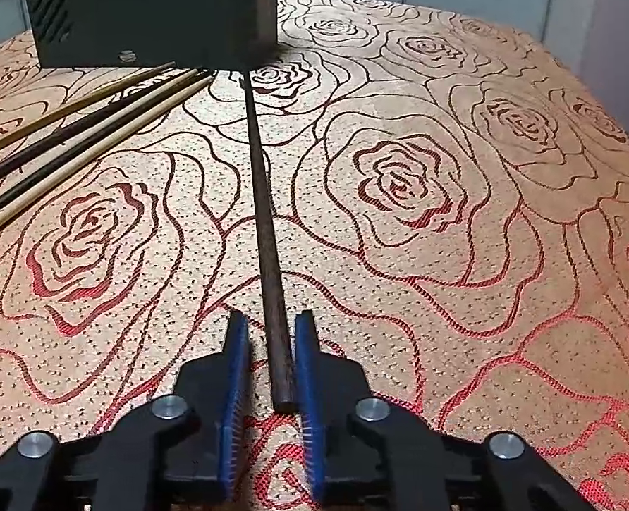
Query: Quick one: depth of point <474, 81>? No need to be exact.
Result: It's about 31 cm away.
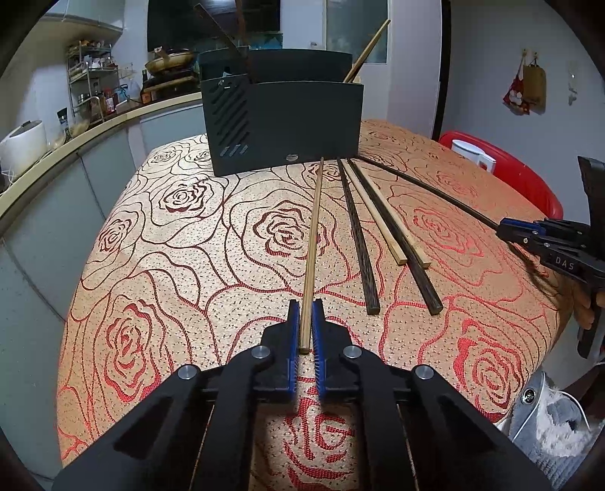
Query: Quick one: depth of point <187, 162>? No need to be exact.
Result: It's about 33 cm away.
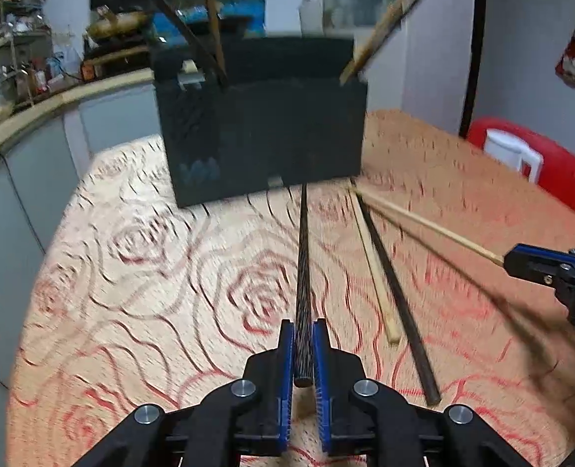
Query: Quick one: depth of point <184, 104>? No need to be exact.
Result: It's about 24 cm away.
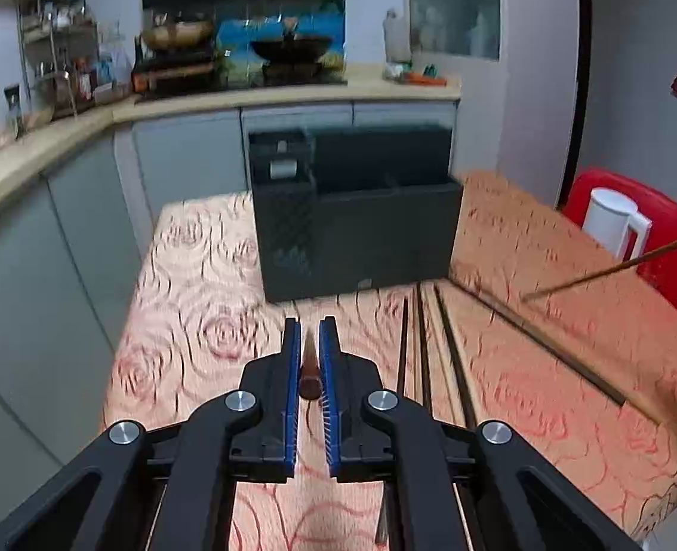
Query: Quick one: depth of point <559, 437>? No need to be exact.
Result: It's about 24 cm away.
